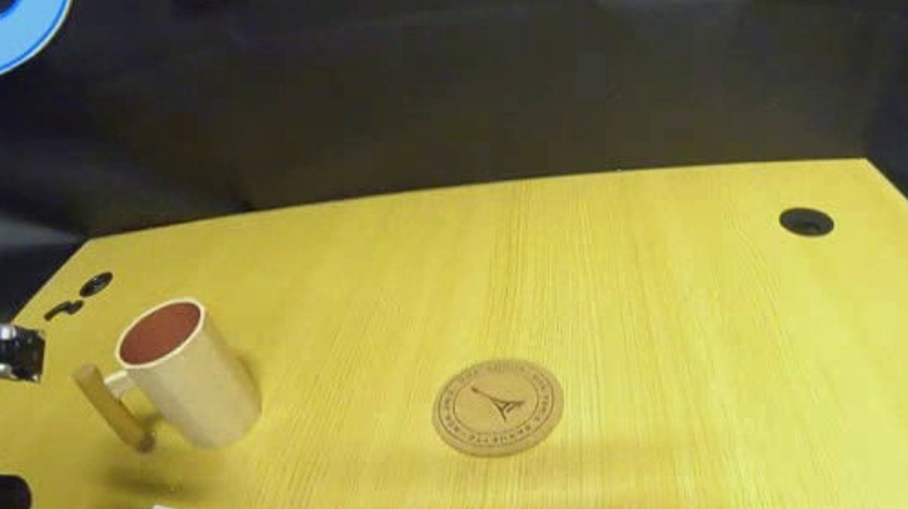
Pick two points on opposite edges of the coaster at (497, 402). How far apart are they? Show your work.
Physical size ≈ 8.8 cm
Edges: (433, 408), (563, 408)
Size in the image = 563 - 433 = 130 px
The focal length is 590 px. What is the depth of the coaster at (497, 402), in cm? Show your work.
Depth = focal length * physical size / size in the image = 590 * 8.8 / 130 = 39.9 cm
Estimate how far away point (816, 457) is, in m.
0.312
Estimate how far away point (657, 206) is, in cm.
57.0
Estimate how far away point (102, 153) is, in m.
0.559
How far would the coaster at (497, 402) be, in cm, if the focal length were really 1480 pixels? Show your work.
Depth = focal length * physical size / size in the image = 1480 * 8.8 / 130 = 100.2 cm
